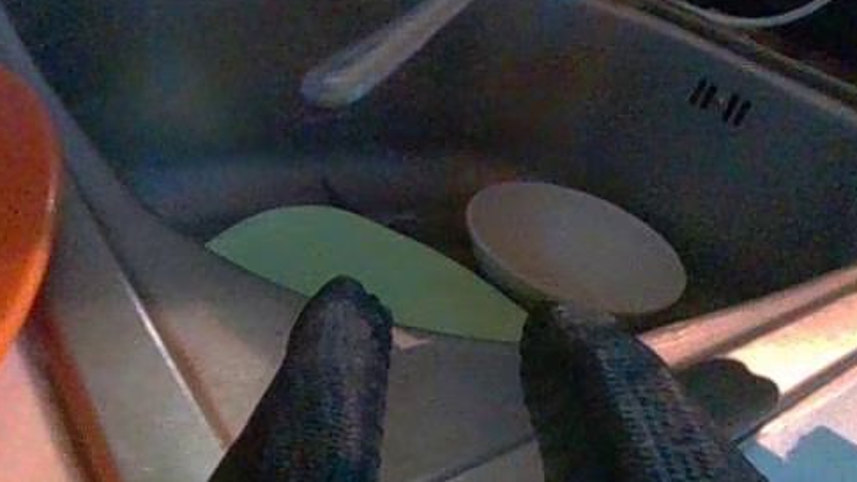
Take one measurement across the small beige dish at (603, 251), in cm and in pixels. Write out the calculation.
Physical size ≈ 16.3 cm
Opposite edges: (469, 230), (680, 264)
Size in the image = sqrt((680 - 469)^2 + (264 - 230)^2) = 214 px
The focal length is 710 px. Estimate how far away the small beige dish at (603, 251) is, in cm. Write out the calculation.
Distance from the camera = focal length * physical size / size in the image = 710 * 16.3 / 214 = 54.1 cm
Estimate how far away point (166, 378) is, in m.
0.135
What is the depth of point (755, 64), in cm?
51.1
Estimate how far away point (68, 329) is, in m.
0.139
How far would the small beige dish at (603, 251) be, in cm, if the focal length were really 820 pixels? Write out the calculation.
Distance from the camera = focal length * physical size / size in the image = 820 * 16.3 / 214 = 62.5 cm
